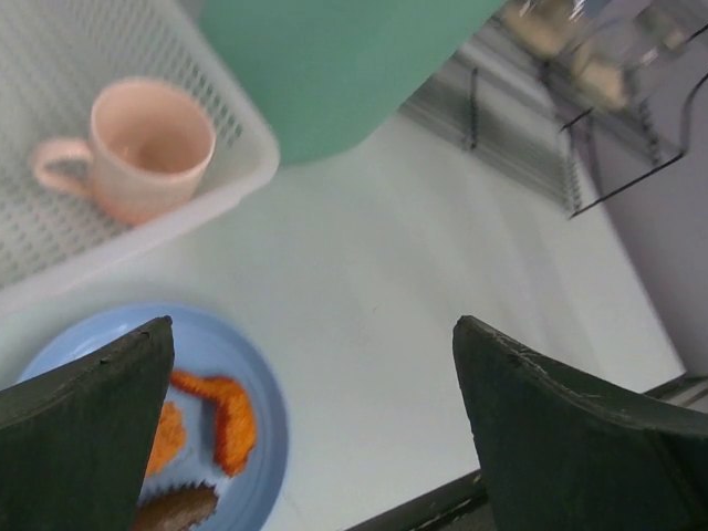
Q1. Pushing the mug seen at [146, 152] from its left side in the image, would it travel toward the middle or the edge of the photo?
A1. the middle

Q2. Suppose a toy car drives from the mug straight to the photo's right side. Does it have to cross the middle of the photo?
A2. yes

